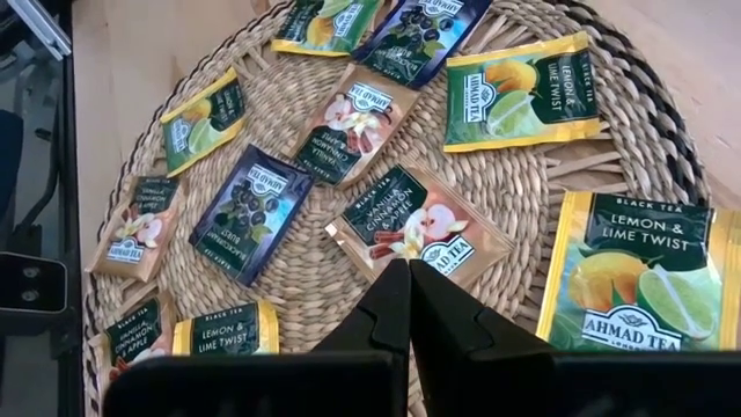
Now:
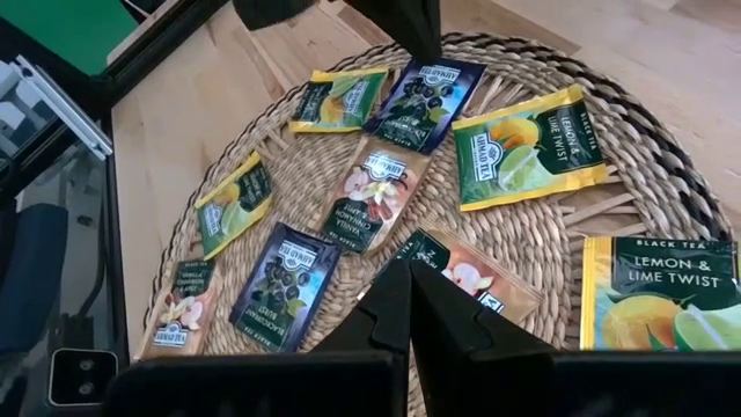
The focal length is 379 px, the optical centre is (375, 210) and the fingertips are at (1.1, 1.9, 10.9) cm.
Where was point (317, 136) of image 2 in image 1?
[301, 58]
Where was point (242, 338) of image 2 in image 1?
[201, 260]
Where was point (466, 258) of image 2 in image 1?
[442, 200]
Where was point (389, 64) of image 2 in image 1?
out of view
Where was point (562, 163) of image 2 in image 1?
[555, 113]
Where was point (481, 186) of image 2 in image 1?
[468, 128]
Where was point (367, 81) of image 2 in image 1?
[362, 4]
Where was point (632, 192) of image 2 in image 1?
[620, 151]
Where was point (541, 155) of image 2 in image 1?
[535, 103]
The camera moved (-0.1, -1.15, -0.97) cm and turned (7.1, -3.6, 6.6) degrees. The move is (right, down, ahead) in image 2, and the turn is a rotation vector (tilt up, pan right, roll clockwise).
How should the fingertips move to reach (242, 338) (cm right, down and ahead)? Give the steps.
Same point in image 1: (201, 260)
Lens distortion: small
With the camera's turn undone = (201, 260) rotated by (-7.1, 3.6, -6.6) degrees = (234, 325)
Disparity in y = 325 - 338 = -13 px
Pixels from centre = 325 - 210 = 115 px
Depth = (focal length × move down - pixels from centre × move ahead) / disparity = (379 × (-1.15) - 115 × (-0.97)) / (-13) = (-435.85 - (-111.55)) / (-13) = -324.3 / (-13) = 24.9 cm
Right of the camera = (x - centre x) × depth / focal length = (242 - 375) × 24.9 / 379 = -8.7 cm
Down from the camera = (y - centre y) × depth / focal length = (338 - 210) × 24.9 / 379 = 8.4 cm
Offset = (right, down, depth) - fingertips = (-8.7, 8.4, 24.9) - (1.1, 1.9, 10.9) = (-9.8, 6.5, 14.0) cm
If I closed now, would that point be between the fingertips? no
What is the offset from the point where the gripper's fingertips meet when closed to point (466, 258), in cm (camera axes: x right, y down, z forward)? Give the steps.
Same point in image 1: (442, 200)
Lens distortion: small
With the camera's turn undone = (442, 200) rotated by (-7.1, 3.6, -6.6) degrees = (468, 238)
Disparity in y = 238 - 258 = -20 px
Pixels from centre = 238 - 210 = 28 px
Depth = (focal length × move down - pixels from centre × move ahead) / disparity = (379 × (-1.15) - 28 × (-0.97)) / (-20) = (-435.85 - (-27.16)) / (-20) = -408.69 / (-20) = 20.4 cm
Right of the camera = (x - centre x) × depth / focal length = (466 - 375) × 20.4 / 379 = 4.9 cm
Down from the camera = (y - centre y) × depth / focal length = (258 - 210) × 20.4 / 379 = 2.6 cm
Offset = (right, down, depth) - fingertips = (4.9, 2.6, 20.4) - (1.1, 1.9, 10.9) = (3.8, 0.7, 9.5) cm
If I closed now, would that point be between the fingertips? no
